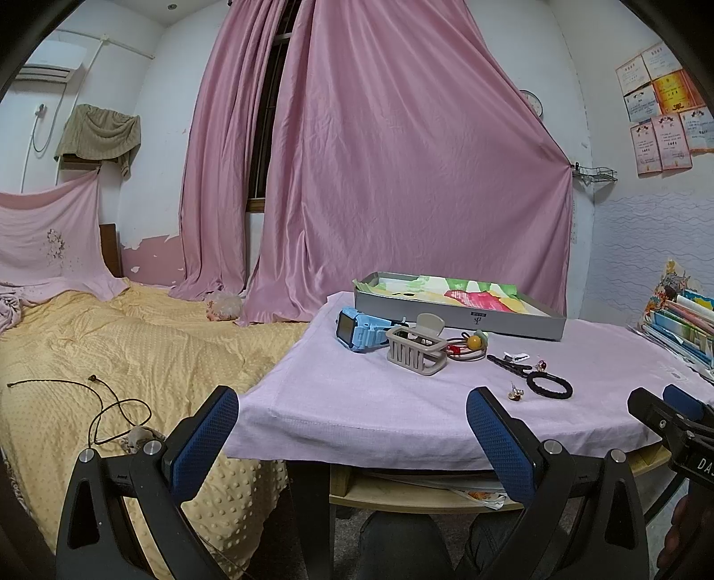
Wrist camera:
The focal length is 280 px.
Q: Can you see a grey tray? Return a boolean.
A: True
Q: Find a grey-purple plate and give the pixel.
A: Grey-purple plate not found.
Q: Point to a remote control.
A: No remote control in view.
Q: Tell me whether the surface at <531, 192> is closer to the camera than the blue watch. Return a boolean.
A: False
Q: how far away is the surface at <150, 187> from the camera in this shot
Give it in cm.
A: 150.0
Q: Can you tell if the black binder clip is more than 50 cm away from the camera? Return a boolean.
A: Not in the image.
Q: Distance of the yellow bead located at <474, 342> relative to the surface at <326, 93>, in cm?
A: 132.9
Q: Where in the image do you see the table, and how far from the camera (in cm)?
A: <402, 402>, 20.3 cm
